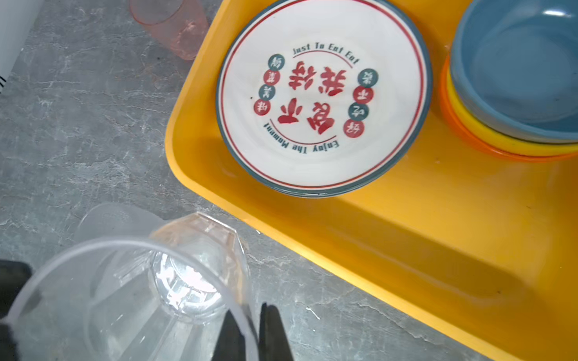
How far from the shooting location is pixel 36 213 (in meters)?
0.33

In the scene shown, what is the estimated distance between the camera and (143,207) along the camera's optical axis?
12.16 inches

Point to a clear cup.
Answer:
[134, 303]

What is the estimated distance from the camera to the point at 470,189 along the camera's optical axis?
0.27m

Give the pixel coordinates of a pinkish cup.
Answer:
(167, 5)

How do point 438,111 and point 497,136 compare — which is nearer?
point 497,136

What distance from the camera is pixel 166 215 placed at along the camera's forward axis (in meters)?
0.30

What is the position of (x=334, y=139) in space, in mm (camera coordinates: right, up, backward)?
(41, 37, -262)

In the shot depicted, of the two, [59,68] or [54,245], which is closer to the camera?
[54,245]

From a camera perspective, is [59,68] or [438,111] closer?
[438,111]

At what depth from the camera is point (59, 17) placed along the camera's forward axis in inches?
14.61

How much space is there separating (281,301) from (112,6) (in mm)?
459

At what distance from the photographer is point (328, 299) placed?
0.895 feet

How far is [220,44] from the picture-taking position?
0.26 m

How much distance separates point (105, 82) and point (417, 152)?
40.9 centimetres

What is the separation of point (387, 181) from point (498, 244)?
99 mm

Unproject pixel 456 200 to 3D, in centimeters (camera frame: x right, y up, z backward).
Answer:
(15.0, -1.6, -26.9)

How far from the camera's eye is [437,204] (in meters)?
0.27

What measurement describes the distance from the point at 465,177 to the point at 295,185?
0.518 ft
